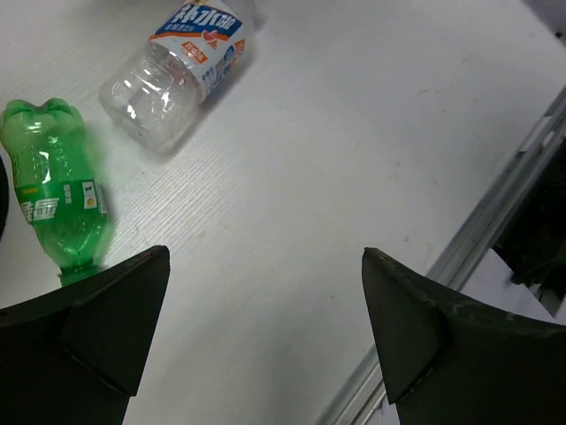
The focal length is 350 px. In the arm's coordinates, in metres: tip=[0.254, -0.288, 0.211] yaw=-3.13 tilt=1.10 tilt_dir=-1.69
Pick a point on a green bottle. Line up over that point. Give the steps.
Green bottle: at (44, 137)
Where the gripper would land: (222, 271)
Offset right in the image: about -0.147 m
Offset up in the image: about 0.099 m
Image right, in the arm's axes = (cos(yaw), sin(yaw)) = (cos(-3.13), sin(-3.13)) = (-1.000, -0.012)
Image up, in the arm's axes = (-sin(yaw), cos(yaw)) = (0.012, -1.000)
Move = offset right * image right + offset up * image up = -0.147 * (-1.000, -0.012) + 0.099 * (0.012, -1.000) = (0.148, -0.097) m
Goal = tip + move = (0.254, -0.288) + (0.148, -0.097) = (0.402, -0.385) m
Length of the move = sqrt(0.148^2 + (-0.097)^2) = 0.177 m
Lined up before moving (within 0.02 m)? 0.177 >= 0.02, so no
